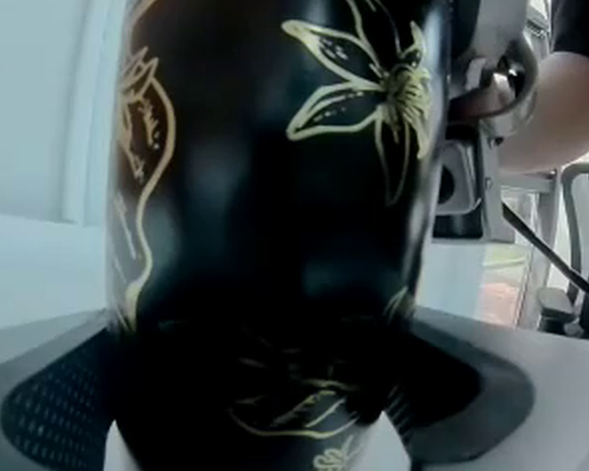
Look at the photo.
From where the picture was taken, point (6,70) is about 14 inches away.
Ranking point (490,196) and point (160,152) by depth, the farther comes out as point (490,196).
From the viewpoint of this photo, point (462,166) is 4 inches away.
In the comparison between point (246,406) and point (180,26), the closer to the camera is point (180,26).
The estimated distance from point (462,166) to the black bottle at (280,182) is 3 inches.
